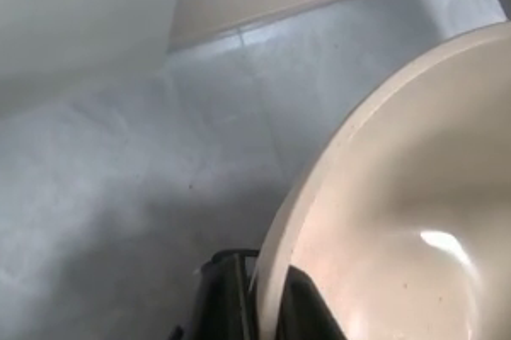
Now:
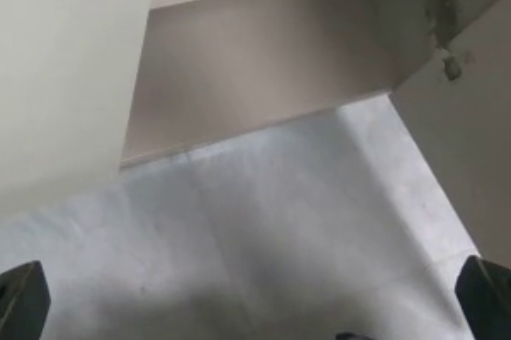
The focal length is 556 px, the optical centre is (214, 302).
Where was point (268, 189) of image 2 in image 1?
[330, 77]
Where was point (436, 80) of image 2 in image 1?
out of view
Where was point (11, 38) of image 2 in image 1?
out of view
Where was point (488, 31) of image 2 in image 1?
out of view
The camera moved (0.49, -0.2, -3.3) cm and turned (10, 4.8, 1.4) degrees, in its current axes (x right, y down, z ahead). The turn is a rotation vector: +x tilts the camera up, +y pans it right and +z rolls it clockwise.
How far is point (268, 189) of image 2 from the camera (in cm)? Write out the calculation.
Match in image 1: (330, 77)
Lens distortion: small
Without the rotation = (330, 77) rotated by (-10, -4.8, -1.4) degrees = (273, 184)
Disparity in x = 273 - 268 = 5 px, too small to triangulate
Estimated depth ~ 75.4 cm
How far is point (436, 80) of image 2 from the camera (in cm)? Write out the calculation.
Match in image 1: out of view, so can't triangulate
Estimated depth ~ 61.7 cm
